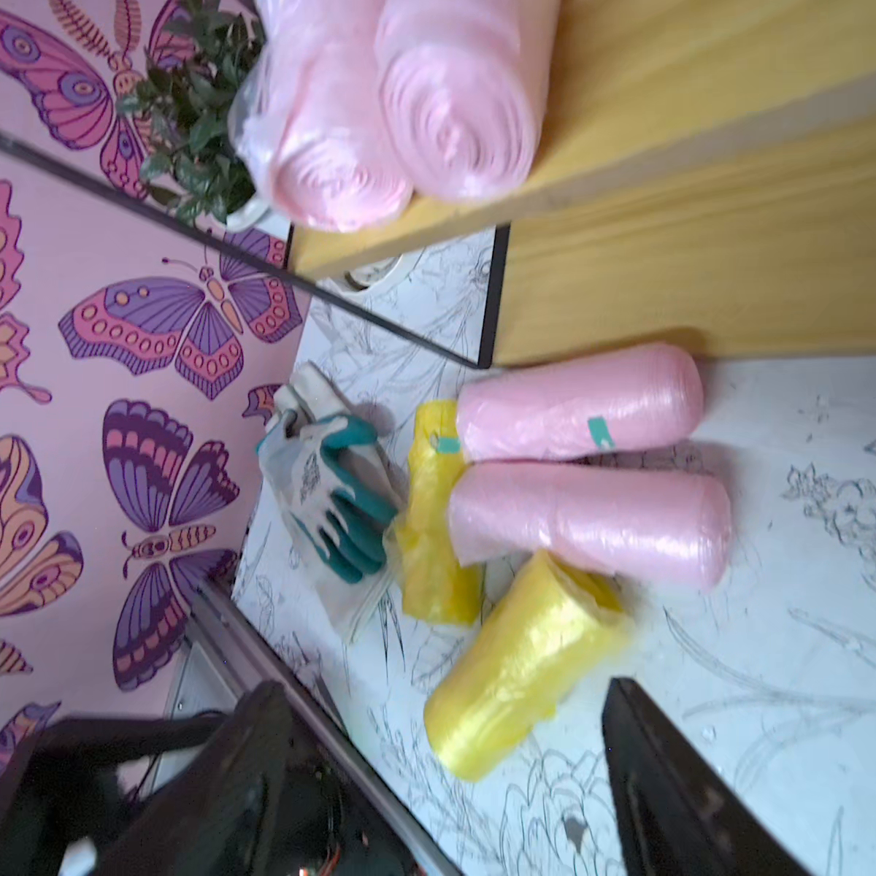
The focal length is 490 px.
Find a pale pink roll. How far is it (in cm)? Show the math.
Location: (623, 521)
Edge pixels: (449, 505), (731, 534)
Size in the image = √((731 − 449)² + (534 − 505)²) = 283 px
Actual size ≈ 14.9 cm
Distance = focal length × actual size / size in the image = 490 × 14.9 / 283 = 25.8 cm
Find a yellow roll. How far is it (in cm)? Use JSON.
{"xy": [560, 622], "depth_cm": 25.0}
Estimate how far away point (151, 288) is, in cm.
52.0
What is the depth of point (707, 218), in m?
0.27
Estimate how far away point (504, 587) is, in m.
0.33
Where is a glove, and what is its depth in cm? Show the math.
Location: (341, 515)
Edge pixels: (311, 423), (353, 582)
Size in the image = √((353 − 311)² + (582 − 423)²) = 164 px
Actual size ≈ 14.2 cm
Distance = focal length × actual size / size in the image = 490 × 14.2 / 164 = 42.4 cm
